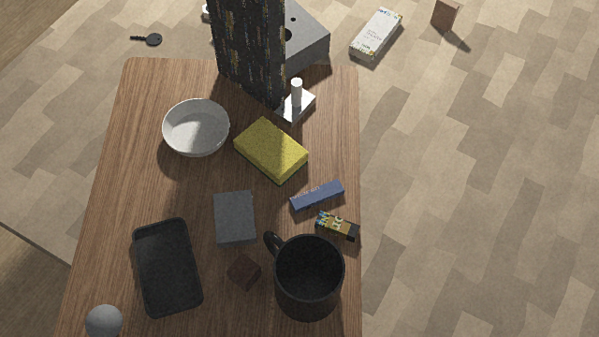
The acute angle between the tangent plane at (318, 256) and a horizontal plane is 90 deg.
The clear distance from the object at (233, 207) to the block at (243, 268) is 2 cm.
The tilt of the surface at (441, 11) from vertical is 0 deg.
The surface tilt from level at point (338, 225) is 1 deg.
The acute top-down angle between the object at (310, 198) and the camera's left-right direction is 25 deg.
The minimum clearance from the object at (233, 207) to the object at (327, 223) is 8 cm.
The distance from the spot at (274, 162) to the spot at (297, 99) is 11 cm.
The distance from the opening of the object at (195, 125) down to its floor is 2 cm.
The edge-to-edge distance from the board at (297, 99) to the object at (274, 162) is 2 cm.
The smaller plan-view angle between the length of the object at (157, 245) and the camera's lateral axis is 72 deg.
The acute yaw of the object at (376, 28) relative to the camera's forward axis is 32 deg.
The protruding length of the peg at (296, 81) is 5 cm.
